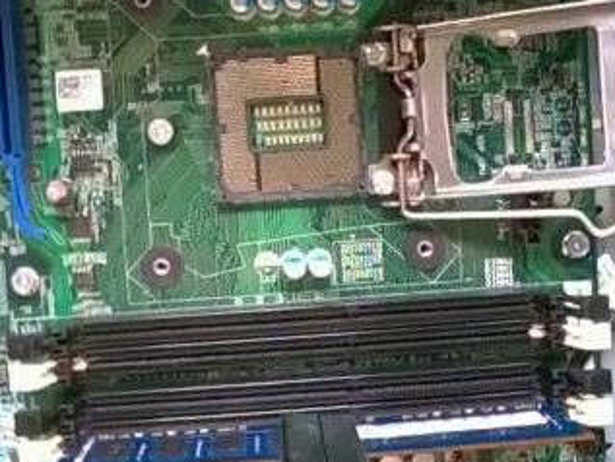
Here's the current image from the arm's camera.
line length the open processor socket near (293, 121) to the ram near (185, 447): 93 mm
camera range to the point at (165, 336): 211 mm
depth of the open processor socket near (293, 121): 214 mm
range to the ram near (185, 447): 198 mm
camera depth of the point at (30, 325): 214 mm
distance from the point at (173, 12) to the point at (464, 340): 122 mm
the point at (220, 216) distance from lens: 216 mm
